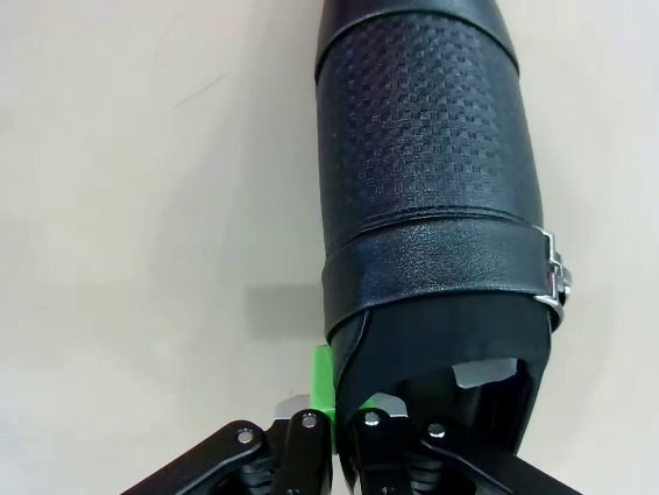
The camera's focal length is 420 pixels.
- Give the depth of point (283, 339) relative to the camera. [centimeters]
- 20.6 cm.
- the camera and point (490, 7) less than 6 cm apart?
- Nope.
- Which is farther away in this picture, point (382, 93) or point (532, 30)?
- Point (532, 30).
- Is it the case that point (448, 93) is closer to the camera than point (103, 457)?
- Yep.
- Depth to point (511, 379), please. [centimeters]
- 11.9 cm.
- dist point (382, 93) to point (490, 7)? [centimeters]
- 6.3 cm.
